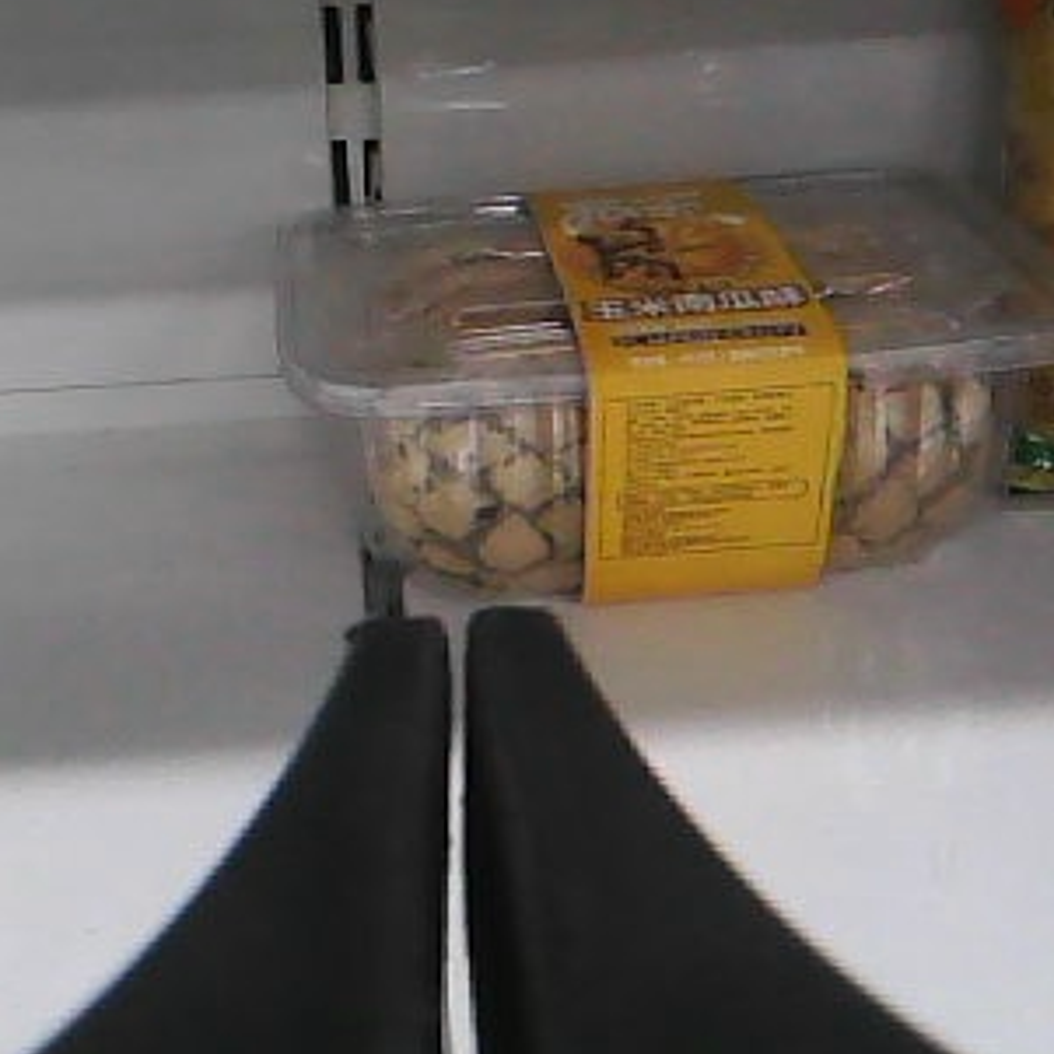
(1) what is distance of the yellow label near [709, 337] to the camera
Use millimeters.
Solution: I'd estimate 481 mm.
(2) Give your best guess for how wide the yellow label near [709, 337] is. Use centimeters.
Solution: Looks like 7.1 cm.
